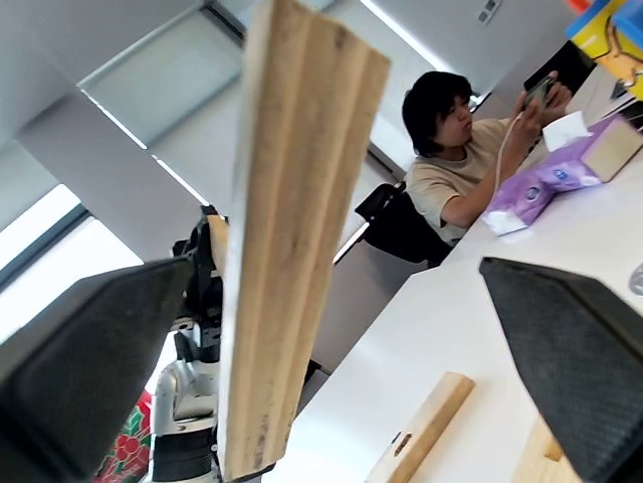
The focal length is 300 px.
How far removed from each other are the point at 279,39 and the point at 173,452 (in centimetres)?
36.1

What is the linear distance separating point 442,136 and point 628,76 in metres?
0.711

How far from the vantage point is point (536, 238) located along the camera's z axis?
0.522 m

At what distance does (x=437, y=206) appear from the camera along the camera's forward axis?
1.036 meters

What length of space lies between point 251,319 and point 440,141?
1147 millimetres

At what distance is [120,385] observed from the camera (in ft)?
0.207

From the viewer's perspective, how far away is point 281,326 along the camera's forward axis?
9.7 cm

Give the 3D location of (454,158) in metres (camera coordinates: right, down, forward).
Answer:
(0.476, -0.362, 1.135)

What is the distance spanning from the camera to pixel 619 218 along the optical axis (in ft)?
1.236

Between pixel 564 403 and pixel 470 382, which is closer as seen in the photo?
pixel 564 403

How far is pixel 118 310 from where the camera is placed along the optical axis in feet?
0.207

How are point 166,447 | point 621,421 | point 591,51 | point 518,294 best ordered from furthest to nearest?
point 591,51 → point 166,447 → point 518,294 → point 621,421

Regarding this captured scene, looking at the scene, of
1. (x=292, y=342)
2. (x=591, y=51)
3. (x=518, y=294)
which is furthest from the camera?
(x=591, y=51)

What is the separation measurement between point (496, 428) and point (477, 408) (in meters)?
0.039

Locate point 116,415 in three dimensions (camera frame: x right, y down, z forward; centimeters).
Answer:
(-4.3, 3.2, 6.2)

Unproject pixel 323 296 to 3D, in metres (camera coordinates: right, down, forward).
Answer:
(-0.001, 0.013, 0.099)

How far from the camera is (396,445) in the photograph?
14.22 inches

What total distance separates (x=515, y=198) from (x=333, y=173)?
0.643m

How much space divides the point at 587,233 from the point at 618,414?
473mm

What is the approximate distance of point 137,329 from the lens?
0.067 m

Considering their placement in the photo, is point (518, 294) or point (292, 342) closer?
point (518, 294)

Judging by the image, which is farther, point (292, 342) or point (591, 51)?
point (591, 51)

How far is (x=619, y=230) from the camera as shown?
1.182ft
